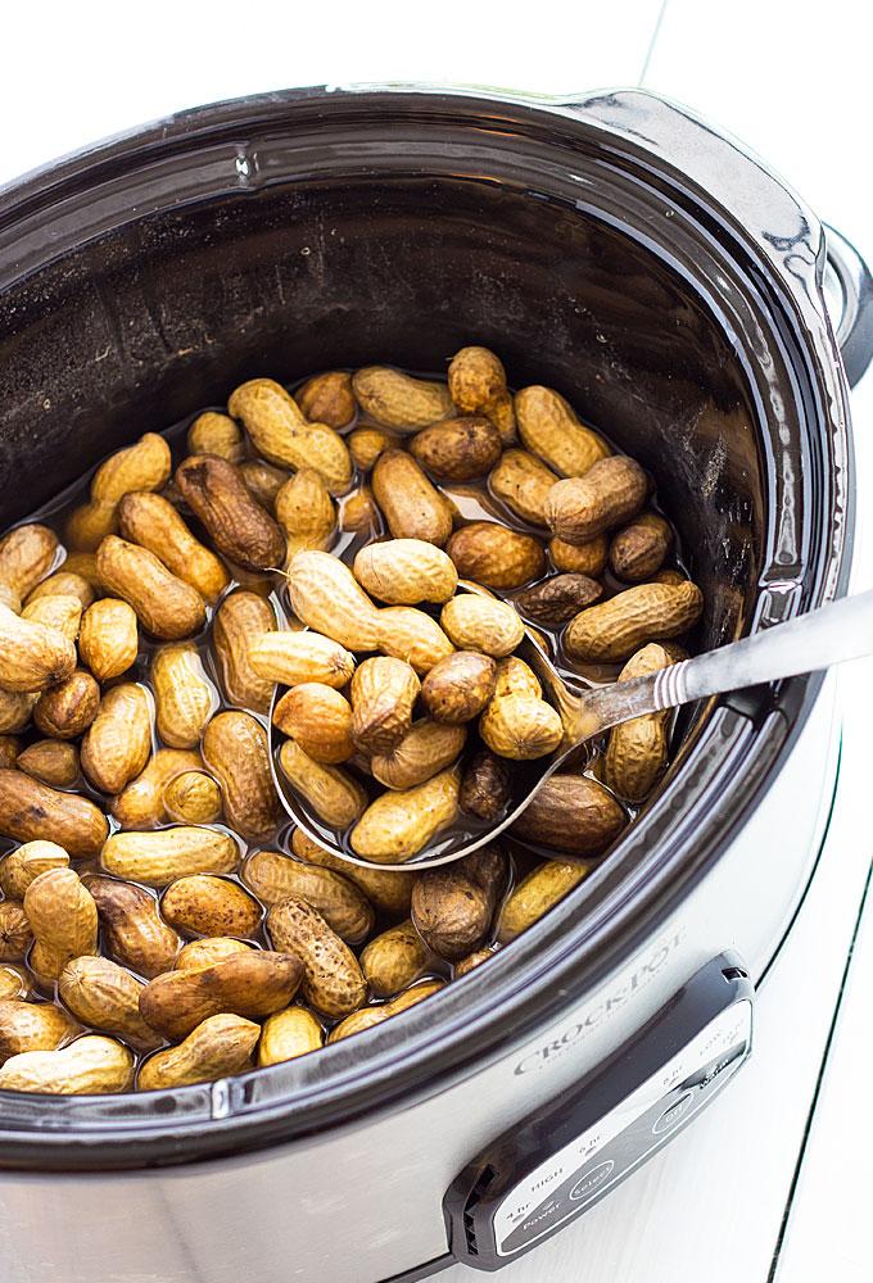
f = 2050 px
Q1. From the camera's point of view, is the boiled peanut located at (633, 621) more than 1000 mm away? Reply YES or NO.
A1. NO

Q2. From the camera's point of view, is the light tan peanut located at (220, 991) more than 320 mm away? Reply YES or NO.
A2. YES

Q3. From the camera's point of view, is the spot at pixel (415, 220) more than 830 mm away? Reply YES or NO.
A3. NO

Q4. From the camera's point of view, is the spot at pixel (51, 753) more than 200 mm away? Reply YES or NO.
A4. YES

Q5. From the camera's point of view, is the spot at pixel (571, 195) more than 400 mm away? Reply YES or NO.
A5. YES

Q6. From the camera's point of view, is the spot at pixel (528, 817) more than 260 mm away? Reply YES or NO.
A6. YES

